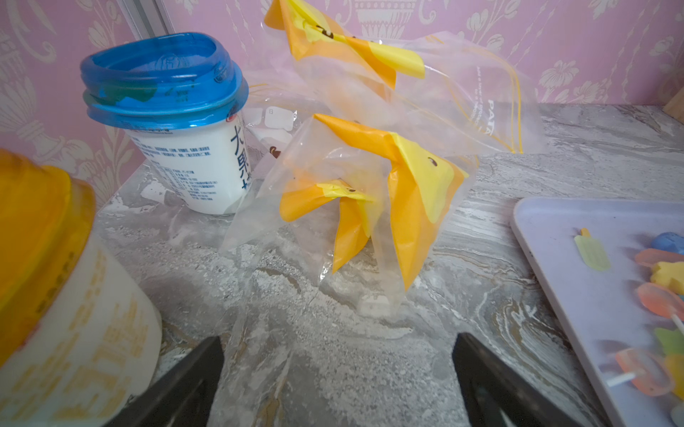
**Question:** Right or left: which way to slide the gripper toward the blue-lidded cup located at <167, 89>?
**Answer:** left

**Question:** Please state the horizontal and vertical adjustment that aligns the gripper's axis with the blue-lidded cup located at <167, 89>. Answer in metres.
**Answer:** 0.100 metres left, then 0.084 metres up

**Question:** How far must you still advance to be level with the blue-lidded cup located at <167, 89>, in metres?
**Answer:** about 0.092 metres

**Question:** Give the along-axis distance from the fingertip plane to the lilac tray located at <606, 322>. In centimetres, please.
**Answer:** about 4.4 centimetres

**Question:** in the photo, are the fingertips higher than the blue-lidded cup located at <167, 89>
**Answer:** no

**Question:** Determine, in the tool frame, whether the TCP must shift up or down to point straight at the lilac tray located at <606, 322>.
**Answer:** down

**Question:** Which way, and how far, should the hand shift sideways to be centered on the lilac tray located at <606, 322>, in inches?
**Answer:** 6.8 inches right

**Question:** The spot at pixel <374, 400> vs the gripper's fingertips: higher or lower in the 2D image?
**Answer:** lower

